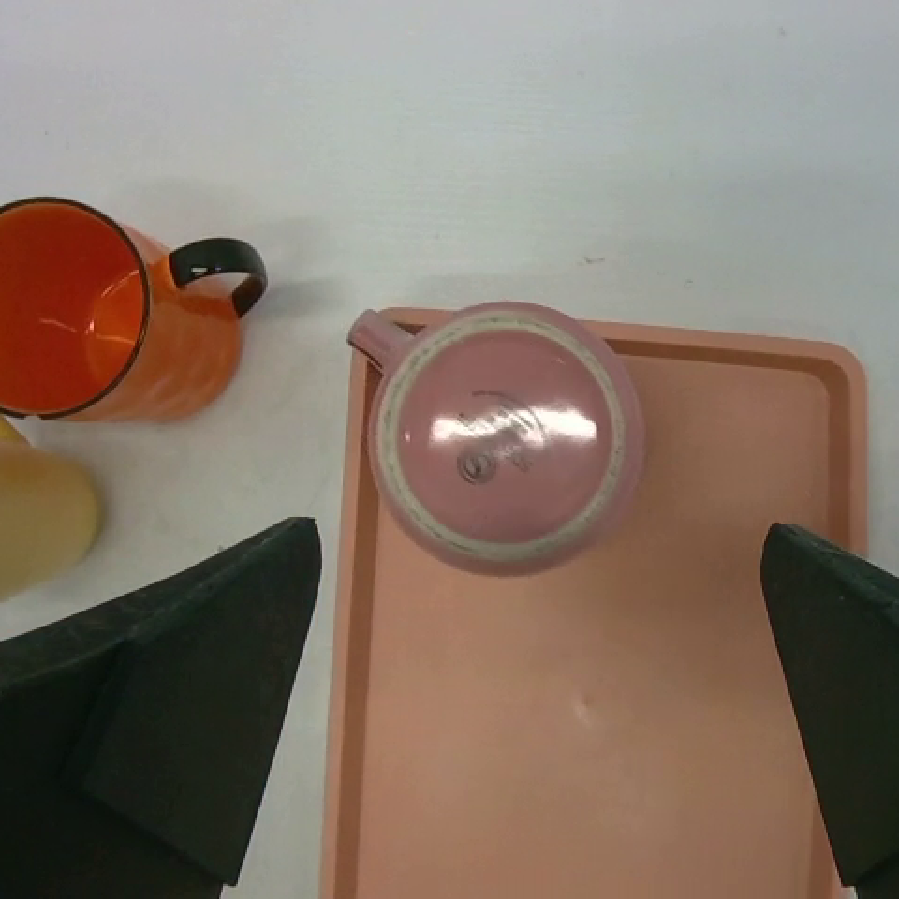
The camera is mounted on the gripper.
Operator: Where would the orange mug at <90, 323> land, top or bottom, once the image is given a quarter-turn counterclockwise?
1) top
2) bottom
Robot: 2
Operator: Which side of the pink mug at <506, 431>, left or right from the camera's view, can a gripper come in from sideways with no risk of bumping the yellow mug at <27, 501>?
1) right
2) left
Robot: 1
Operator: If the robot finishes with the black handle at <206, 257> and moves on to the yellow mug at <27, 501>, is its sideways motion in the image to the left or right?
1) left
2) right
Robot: 1
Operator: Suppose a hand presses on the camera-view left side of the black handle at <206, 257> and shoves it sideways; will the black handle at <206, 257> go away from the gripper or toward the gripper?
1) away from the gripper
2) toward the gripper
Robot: 2
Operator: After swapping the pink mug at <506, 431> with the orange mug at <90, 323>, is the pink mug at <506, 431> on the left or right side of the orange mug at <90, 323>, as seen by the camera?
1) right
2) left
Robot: 2
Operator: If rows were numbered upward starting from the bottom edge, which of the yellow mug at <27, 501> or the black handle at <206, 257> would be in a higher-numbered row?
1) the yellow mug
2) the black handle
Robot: 2
